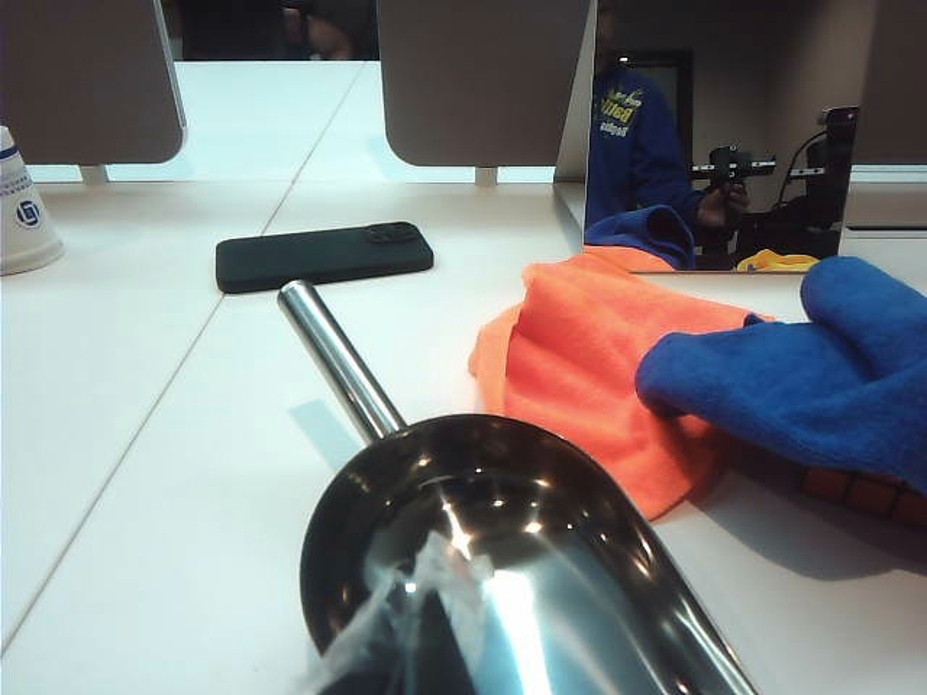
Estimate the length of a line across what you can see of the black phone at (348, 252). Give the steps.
Real size ≈ 16.1 cm
Opposite edges: (216, 268), (428, 244)
Size in the image = √((428 − 216)² + (268 − 244)²) = 213 px
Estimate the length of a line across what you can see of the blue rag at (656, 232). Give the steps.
Real size ≈ 7.1 cm
Opposite edges: (605, 218), (693, 243)
Size in the image = √((693 − 605)² + (243 − 218)²) = 91 px
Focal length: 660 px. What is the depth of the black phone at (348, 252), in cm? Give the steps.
Depth = focal length × real size / size in the image = 660 × 16.1 / 213 = 49.9 cm
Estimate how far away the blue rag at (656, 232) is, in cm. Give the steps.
Depth = focal length × real size / size in the image = 660 × 7.1 / 91 = 51.5 cm
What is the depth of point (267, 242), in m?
0.532
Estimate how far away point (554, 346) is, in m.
0.372
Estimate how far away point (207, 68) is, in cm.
122.0
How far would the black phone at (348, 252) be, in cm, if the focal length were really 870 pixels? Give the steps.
Depth = focal length × real size / size in the image = 870 × 16.1 / 213 = 65.8 cm
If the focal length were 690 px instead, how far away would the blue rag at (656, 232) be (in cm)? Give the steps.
Depth = focal length × real size / size in the image = 690 × 7.1 / 91 = 53.8 cm
